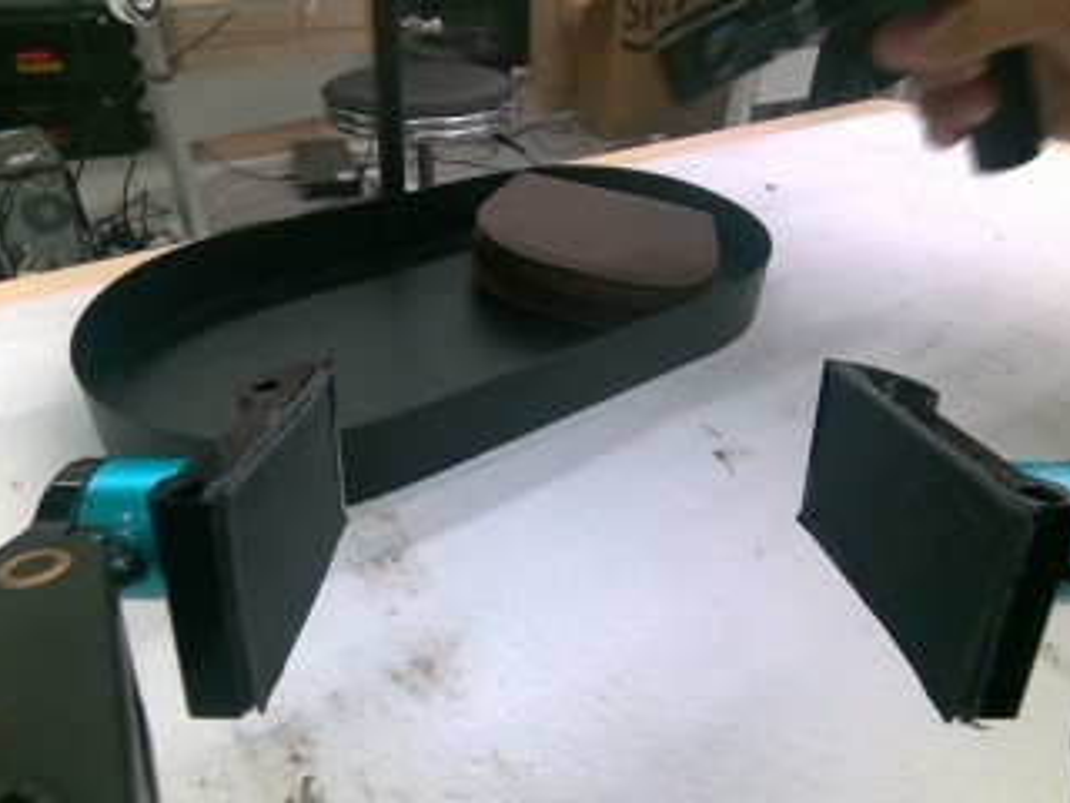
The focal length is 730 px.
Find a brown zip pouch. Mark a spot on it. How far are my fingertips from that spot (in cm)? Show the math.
Where the fingertips would meet: at (574, 449), depth: about 11.4 cm
Brown zip pouch: at (596, 255), depth: about 31.2 cm
Ahead = object depth - fingertip depth = 31.2 - 11.4 = 19.8 cm
Right of the fingertips: about 2.7 cm
Down from the fingertips: about -7.0 cm
Straight-line distance = sqrt(ahead^2 + right^2 + down^2) = sqrt(19.8^2 + 2.7^2 + (-7.0)^2) = 21.2 cm
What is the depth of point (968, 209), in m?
0.446
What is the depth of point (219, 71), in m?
1.598
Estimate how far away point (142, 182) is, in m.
2.158
